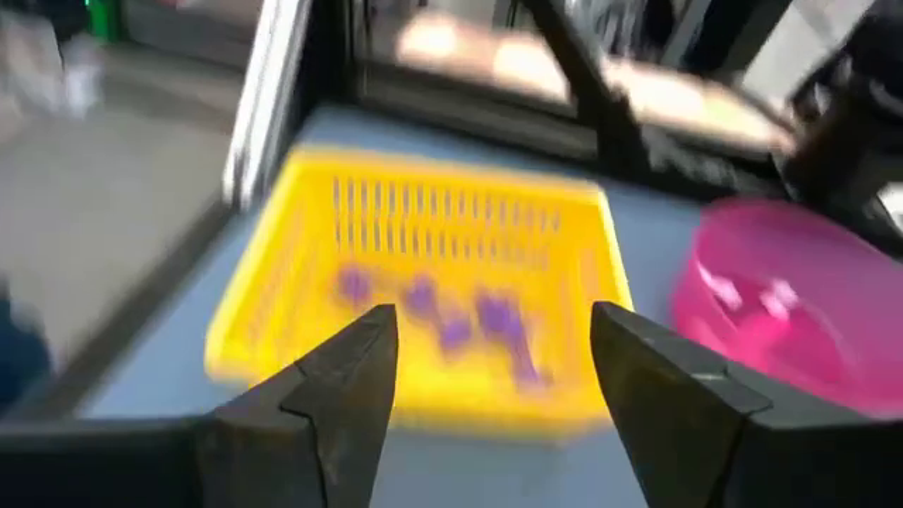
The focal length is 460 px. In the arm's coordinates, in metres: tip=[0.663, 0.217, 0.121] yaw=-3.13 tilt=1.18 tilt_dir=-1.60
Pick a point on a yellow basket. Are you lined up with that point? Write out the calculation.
Yellow basket: pixel (505, 232)
Where the gripper would land, going straight down: (450, 495)
Offset right in the image ≈ 0.025 m
Offset up in the image ≈ 0.113 m
Image right, in the arm's axes = (cos(yaw), sin(yaw)) = (cos(-3.13), sin(-3.13)) = (-1.000, -0.012)
Image up, in the arm's axes = (-sin(yaw), cos(yaw)) = (0.012, -1.000)
Move = offset right · image right + offset up · image up = 0.025 · (-1.000, -0.012) + 0.113 · (0.012, -1.000) = (-0.024, -0.113) m
New position = tip + move = (0.663, 0.217) + (-0.024, -0.113) = (0.639, 0.104) m
Length of the move = √((-0.024)² + (-0.113)²) = 0.116 m
Lined up (within 0.02 m)? 0.116 ≥ 0.02, so no
